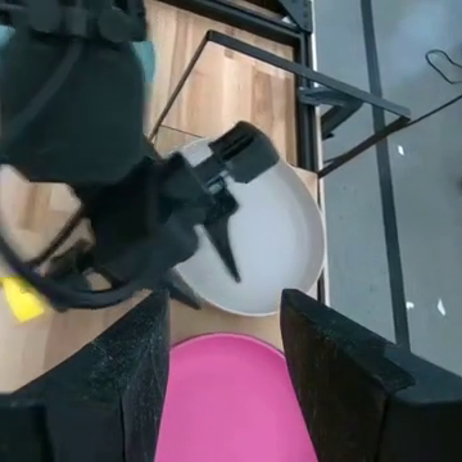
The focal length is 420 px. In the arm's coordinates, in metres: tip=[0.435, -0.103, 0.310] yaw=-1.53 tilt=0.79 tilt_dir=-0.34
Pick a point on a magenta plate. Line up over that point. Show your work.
Magenta plate: at (225, 393)
Going straight down, the gripper lands at: (82, 364)
Gap right in the image ~ 0.109 m
Gap up in the image ~ -0.023 m
Image right, in the arm's axes = (cos(yaw), sin(yaw)) = (cos(-1.53), sin(-1.53)) = (0.041, -0.999)
Image up, in the arm's axes = (-sin(yaw), cos(yaw)) = (0.999, 0.041)
Move = gap right * image right + gap up * image up = 0.109 * (0.041, -0.999) + (-0.023) * (0.999, 0.041) = (-0.019, -0.110) m
New position = tip + move = (0.435, -0.103) + (-0.019, -0.110) = (0.416, -0.213) m
Length of the move = sqrt((-0.019)**2 + (-0.110)**2) = 0.112 m
Lined up before the move (within 0.02 m)? 0.112 >= 0.02, so no
